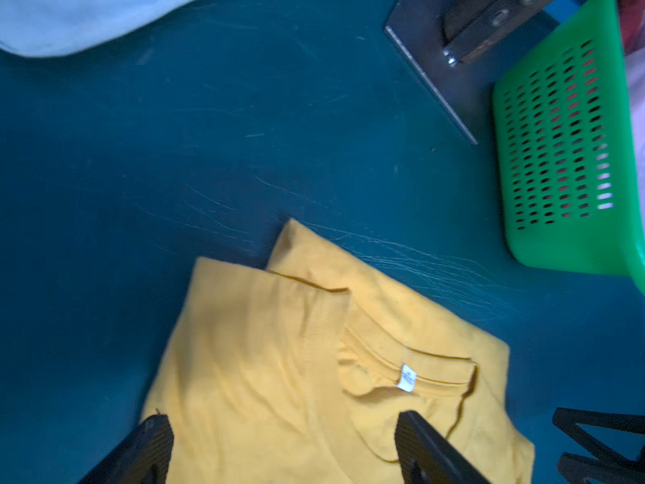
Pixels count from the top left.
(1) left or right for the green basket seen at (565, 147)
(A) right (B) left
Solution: A
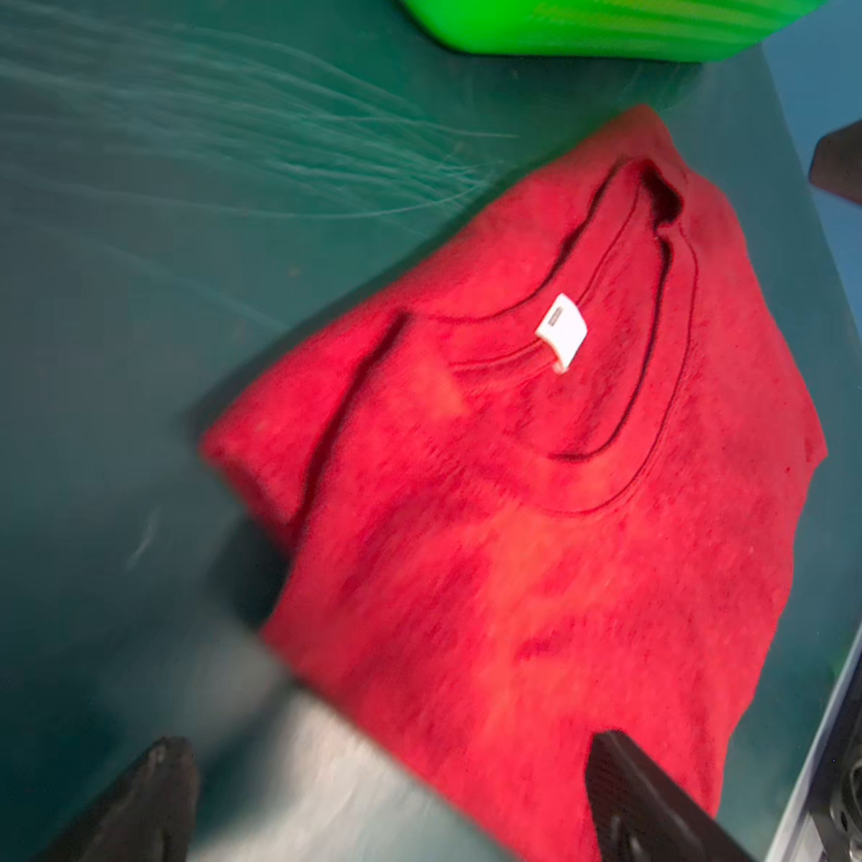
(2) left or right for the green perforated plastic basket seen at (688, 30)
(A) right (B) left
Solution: A
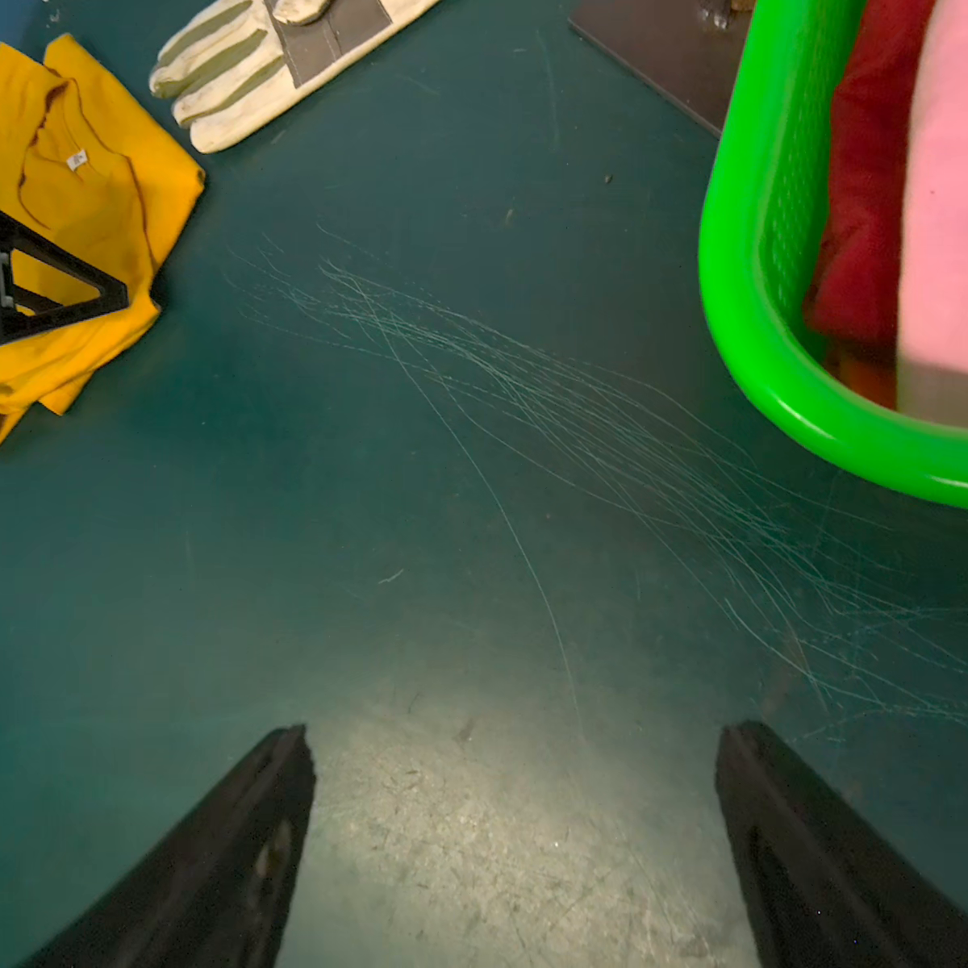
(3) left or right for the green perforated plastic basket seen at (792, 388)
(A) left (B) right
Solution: B
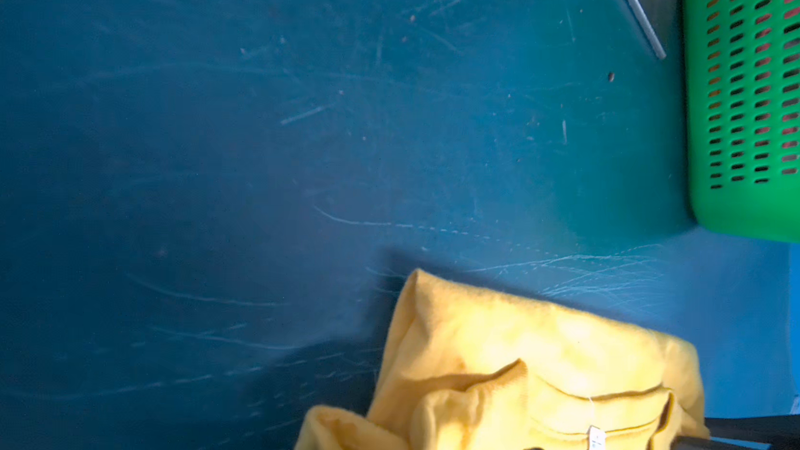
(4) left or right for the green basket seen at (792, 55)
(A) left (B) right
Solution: B
